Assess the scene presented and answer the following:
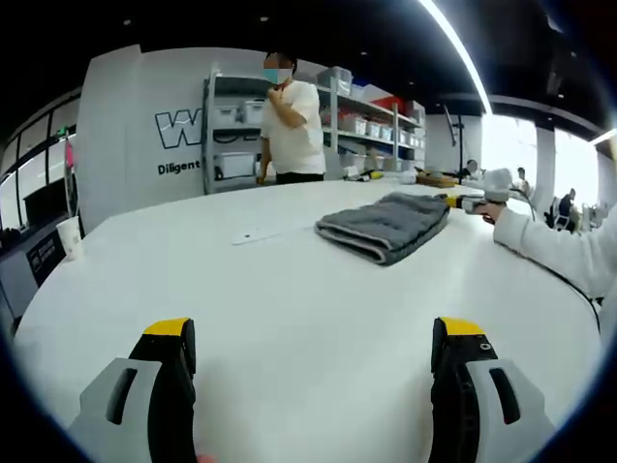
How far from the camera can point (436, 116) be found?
4696mm

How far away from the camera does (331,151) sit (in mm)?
2435

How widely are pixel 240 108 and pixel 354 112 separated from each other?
2.402m

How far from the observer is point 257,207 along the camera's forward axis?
551 mm

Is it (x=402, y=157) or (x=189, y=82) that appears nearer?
(x=189, y=82)

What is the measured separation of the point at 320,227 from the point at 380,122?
4260 mm

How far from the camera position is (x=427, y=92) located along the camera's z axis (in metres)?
3.419

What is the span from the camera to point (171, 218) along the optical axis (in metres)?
0.482

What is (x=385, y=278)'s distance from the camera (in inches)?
8.68

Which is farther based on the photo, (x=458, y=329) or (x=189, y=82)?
(x=189, y=82)

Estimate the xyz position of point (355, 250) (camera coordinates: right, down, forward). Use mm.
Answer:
(69, 27, 293)

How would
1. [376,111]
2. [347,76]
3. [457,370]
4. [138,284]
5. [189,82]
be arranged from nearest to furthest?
[457,370], [138,284], [189,82], [347,76], [376,111]

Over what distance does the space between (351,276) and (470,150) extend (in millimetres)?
6562

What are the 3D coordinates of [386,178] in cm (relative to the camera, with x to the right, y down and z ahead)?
(56.9, -38.4, 138.3)

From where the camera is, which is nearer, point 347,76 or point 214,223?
point 214,223

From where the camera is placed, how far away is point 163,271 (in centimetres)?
22.7

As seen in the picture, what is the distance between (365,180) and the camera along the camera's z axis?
118.3cm

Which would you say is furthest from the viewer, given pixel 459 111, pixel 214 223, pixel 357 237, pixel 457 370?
pixel 459 111

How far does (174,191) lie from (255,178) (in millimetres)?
1025

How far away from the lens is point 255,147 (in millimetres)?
2490

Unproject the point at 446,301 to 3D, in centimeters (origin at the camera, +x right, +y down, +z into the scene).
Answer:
(14.1, 7.2, 16.8)

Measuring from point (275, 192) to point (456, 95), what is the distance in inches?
215.15

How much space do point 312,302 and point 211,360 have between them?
0.107 meters
